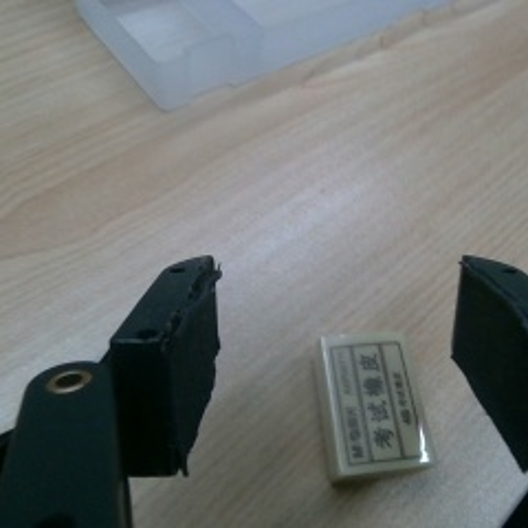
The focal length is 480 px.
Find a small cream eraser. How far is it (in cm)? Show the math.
Pixel: (377, 434)
Opposite edges: (365, 336), (382, 474)
Span in the image = sqrt((382 - 365)^2 + (474 - 336)^2) = 139 px
Real span: about 3.2 cm
Depth = focal length * real span / span in the image = 480 * 3.2 / 139 = 11.1 cm
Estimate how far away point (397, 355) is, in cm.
11.9
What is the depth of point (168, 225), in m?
0.144
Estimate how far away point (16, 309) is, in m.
0.125
